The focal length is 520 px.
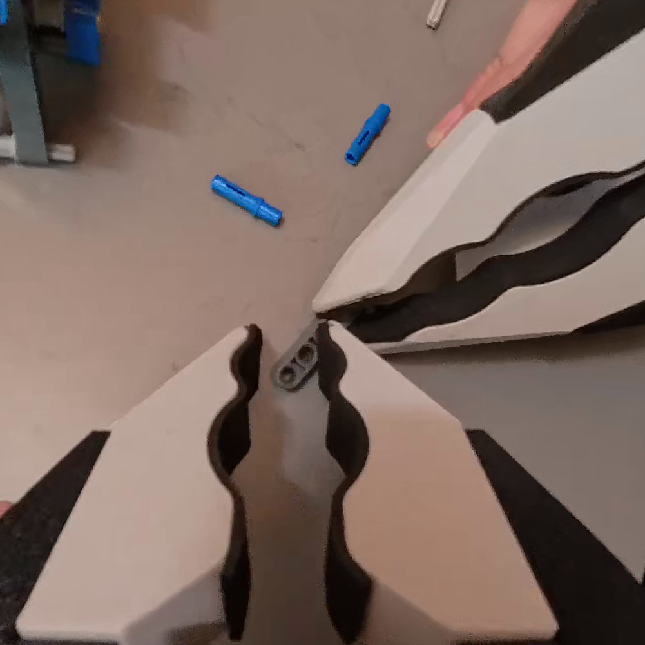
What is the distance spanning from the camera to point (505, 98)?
0.121m

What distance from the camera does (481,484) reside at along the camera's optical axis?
0.084 metres

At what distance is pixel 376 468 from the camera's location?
0.086m

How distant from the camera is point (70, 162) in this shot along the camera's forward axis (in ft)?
0.531

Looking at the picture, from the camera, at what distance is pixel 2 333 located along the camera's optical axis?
142mm

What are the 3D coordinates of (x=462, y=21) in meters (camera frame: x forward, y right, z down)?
(0.215, 0.051, -0.109)

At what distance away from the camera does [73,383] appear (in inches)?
5.61

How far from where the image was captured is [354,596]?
0.068m

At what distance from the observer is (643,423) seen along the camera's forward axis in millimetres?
182

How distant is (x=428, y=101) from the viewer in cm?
20.1

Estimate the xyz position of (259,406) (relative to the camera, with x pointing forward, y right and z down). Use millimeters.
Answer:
(153, -19, 27)

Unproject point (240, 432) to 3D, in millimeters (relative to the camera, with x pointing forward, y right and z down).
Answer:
(103, -17, 24)
